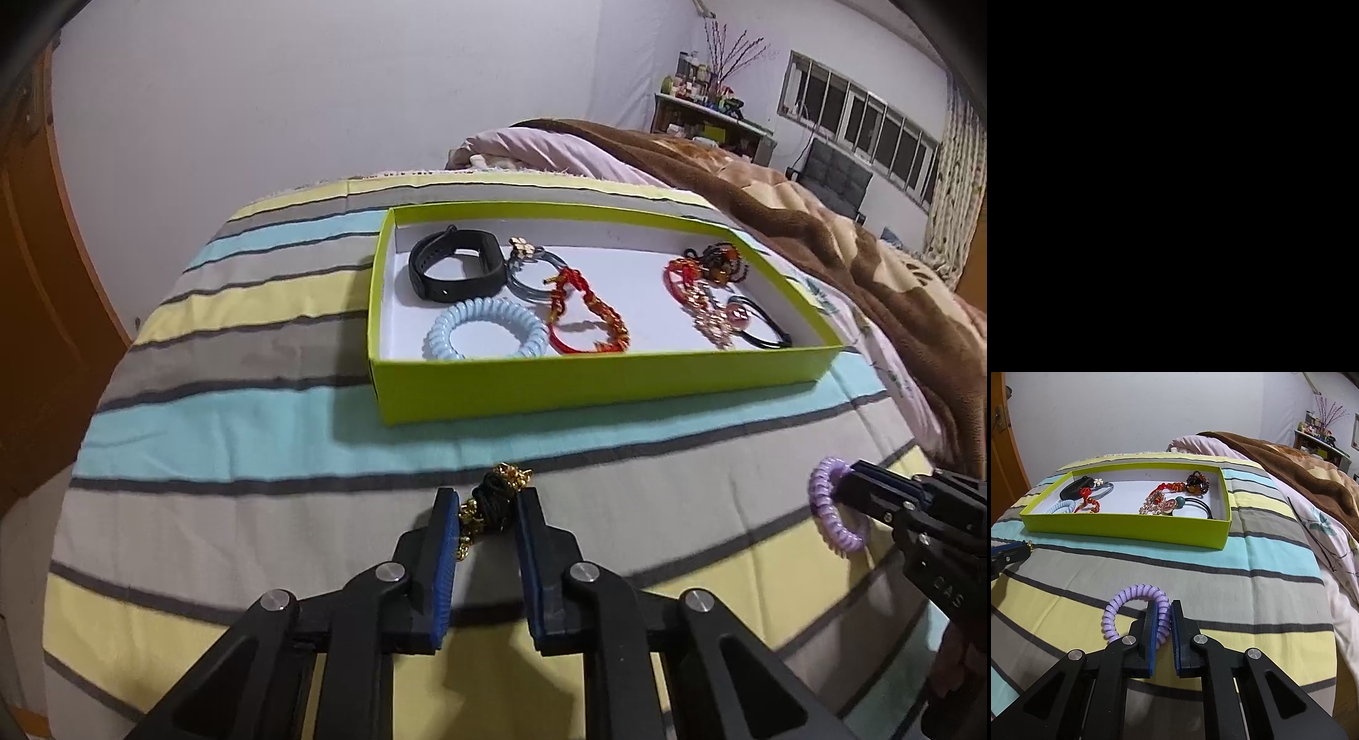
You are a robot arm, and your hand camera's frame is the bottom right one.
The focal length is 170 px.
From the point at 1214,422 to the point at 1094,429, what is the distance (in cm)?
96.8

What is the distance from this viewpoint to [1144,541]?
0.573ft

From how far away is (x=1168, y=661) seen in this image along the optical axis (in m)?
0.100

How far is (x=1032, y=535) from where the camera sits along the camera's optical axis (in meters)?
0.189

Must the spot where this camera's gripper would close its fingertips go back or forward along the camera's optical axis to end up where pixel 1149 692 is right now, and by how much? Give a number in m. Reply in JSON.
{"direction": "back", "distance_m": 0.043}

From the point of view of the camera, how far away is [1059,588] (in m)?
0.135

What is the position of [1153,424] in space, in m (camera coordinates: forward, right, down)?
(1.022, -0.142, -0.988)

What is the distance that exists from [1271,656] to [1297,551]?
12.5 cm

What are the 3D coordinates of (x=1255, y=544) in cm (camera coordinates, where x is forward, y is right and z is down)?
(17.0, 8.6, -1.3)

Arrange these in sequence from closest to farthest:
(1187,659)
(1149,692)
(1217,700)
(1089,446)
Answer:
(1217,700)
(1187,659)
(1149,692)
(1089,446)

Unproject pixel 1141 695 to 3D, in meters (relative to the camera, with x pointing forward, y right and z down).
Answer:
(0.083, -0.020, 0.088)

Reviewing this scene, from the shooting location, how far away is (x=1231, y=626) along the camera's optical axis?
4.57 inches

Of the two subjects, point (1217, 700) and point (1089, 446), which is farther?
point (1089, 446)

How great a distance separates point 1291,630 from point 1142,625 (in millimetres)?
117

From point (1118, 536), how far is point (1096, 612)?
8.4cm

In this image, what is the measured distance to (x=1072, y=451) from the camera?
94.8 cm

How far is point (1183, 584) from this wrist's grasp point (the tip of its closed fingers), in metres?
0.027

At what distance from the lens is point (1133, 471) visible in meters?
0.266

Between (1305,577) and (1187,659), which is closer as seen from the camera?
(1187,659)

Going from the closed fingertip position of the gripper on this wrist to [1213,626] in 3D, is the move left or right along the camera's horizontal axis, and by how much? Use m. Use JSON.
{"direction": "right", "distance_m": 0.037}

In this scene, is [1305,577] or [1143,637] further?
[1305,577]

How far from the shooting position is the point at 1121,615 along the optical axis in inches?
4.78

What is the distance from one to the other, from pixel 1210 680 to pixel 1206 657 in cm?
1.4

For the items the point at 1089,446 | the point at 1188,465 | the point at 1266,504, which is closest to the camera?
the point at 1266,504

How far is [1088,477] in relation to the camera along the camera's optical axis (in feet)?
0.903

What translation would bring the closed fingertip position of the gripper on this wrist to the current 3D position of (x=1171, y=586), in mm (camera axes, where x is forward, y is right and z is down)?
(13, 6, -16)

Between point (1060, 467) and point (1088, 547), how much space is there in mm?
1310
